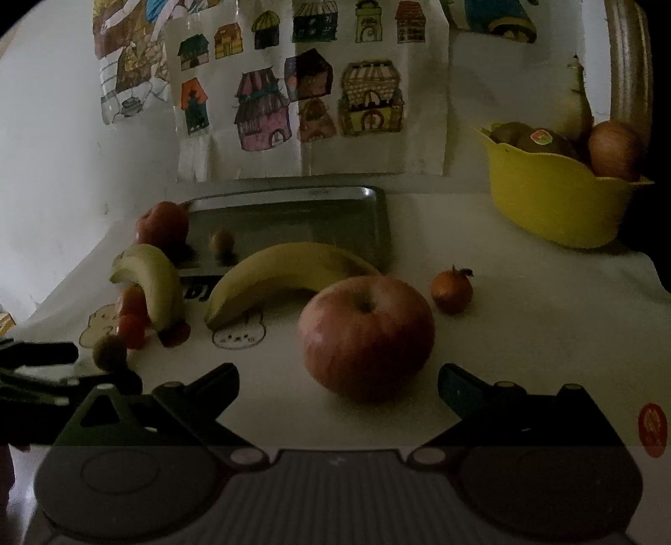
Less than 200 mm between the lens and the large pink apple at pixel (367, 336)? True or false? True.
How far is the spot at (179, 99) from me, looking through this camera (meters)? Approximately 0.337 m.
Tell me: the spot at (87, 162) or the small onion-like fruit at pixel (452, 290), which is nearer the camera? The small onion-like fruit at pixel (452, 290).
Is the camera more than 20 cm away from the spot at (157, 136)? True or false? True.
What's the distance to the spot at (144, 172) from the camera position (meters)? Approximately 0.405 m.
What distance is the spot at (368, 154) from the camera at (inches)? Approximately 14.9 in.
